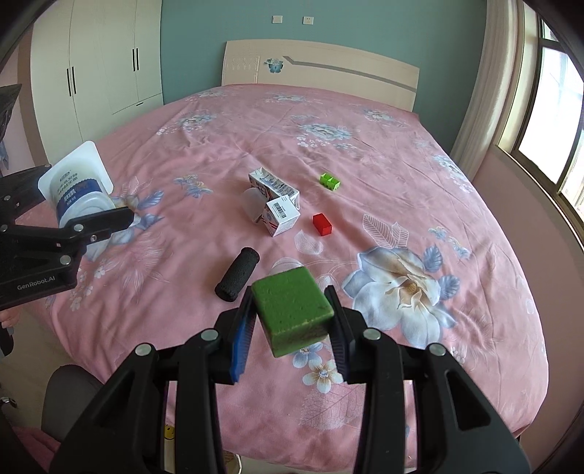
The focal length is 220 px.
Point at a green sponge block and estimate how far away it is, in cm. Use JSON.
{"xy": [295, 313], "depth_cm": 8.9}
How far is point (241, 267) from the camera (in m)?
0.31
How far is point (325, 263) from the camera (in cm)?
35.7
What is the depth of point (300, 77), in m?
1.60
